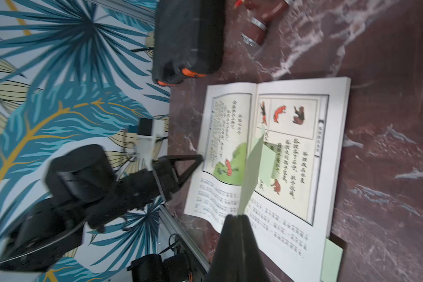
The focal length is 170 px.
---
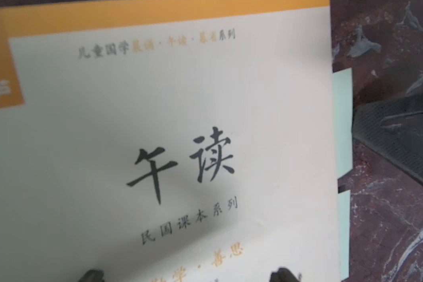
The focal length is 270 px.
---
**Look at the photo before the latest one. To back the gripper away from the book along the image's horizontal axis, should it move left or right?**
Left.

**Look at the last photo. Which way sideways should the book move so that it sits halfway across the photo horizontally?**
Right.

